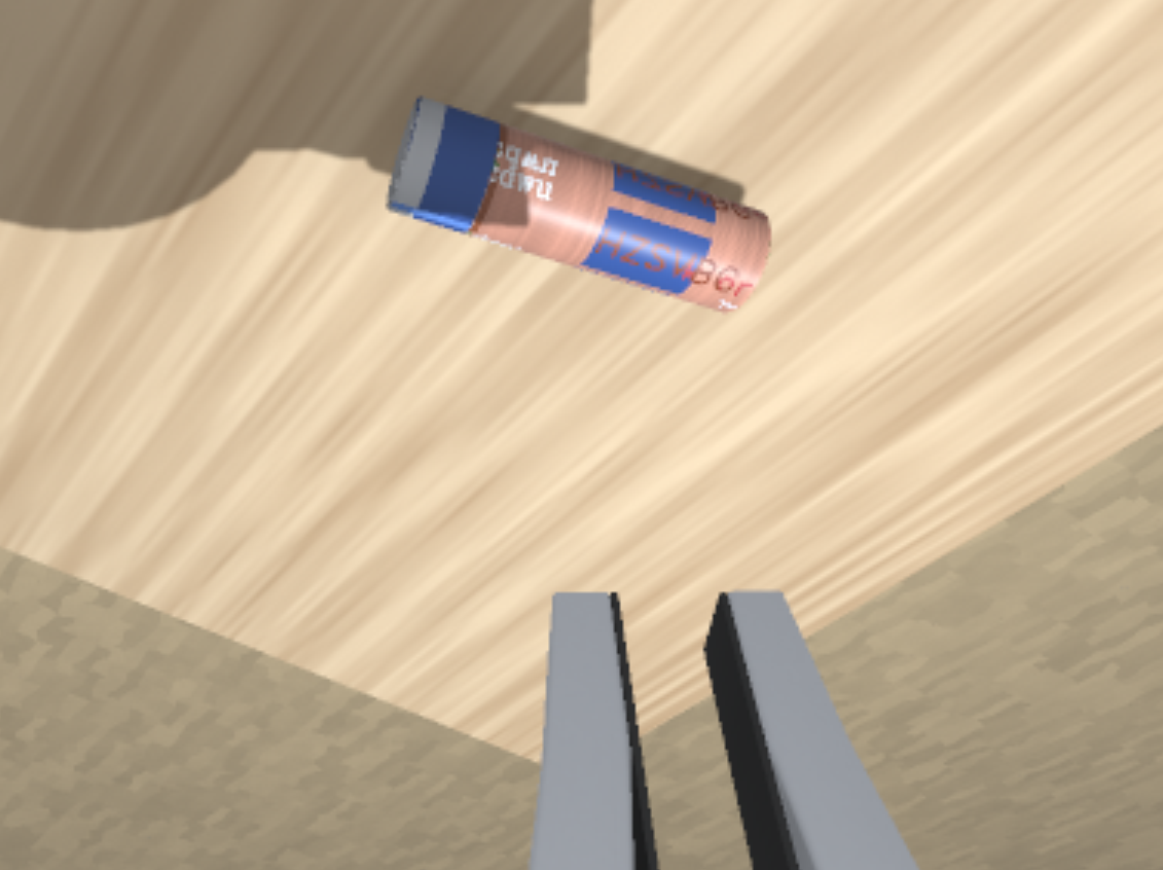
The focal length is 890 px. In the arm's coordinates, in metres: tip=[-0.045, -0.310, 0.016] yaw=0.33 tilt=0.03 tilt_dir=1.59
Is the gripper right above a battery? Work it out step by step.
Battery: pixel (575, 208)
Where the gripper would land: (586, 259)
Gap right in the picture ≈ -0.003 m
Gap up in the picture ≈ 0.010 m
Picture right, in the arm's axes = (cos(yaw), sin(yaw)) = (cos(0.33), sin(0.33)) = (0.946, 0.324)
Picture up, in the arm's axes = (-sin(yaw), cos(yaw)) = (-0.324, 0.946)
Move = gap right × picture right + gap up × picture up = -0.003 × (0.946, 0.324) + 0.010 × (-0.324, 0.946) = (-0.006, 0.008) m
Goal = tip + move = (-0.045, -0.310) + (-0.006, 0.008) = (-0.051, -0.302) m
Distance to move = √((-0.006)² + 0.008²) = 0.010 m
Lined up (within 0.02 m)? 0.010 < 0.02, so yes
